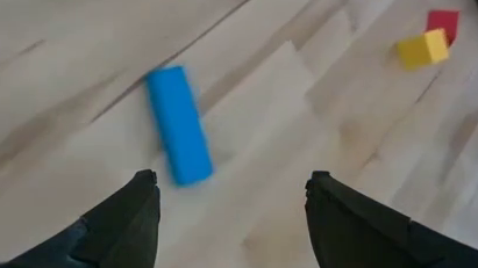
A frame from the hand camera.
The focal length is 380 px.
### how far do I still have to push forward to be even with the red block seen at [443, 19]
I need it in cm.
31.2 cm

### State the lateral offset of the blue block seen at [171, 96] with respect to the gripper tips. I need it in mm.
29 mm to the left

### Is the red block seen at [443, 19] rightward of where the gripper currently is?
yes

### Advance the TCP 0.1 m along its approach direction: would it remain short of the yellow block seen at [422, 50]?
yes

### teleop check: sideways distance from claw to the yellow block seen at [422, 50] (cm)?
19.9 cm to the right

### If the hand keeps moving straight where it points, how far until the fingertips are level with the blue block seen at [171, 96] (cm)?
13.5 cm

